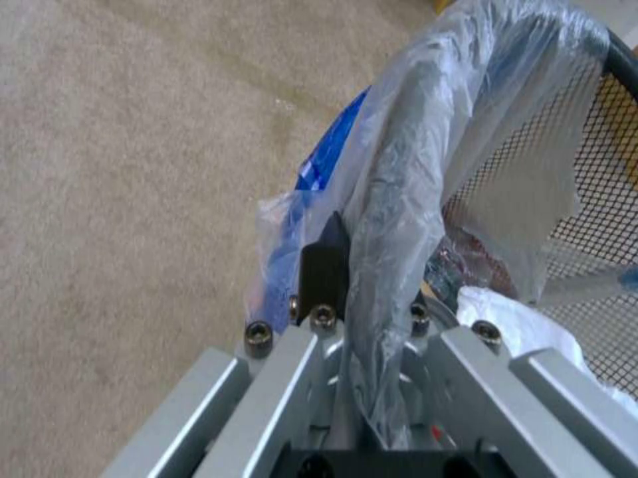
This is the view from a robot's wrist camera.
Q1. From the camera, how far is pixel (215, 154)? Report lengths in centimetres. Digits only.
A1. 55.4

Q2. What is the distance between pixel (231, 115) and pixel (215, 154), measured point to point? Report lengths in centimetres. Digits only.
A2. 7.4

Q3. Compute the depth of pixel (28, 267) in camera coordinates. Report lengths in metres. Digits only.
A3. 0.404

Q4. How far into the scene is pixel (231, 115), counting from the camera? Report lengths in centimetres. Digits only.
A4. 59.3

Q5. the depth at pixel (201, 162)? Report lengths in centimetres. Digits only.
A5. 53.8

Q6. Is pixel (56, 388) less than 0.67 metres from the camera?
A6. yes

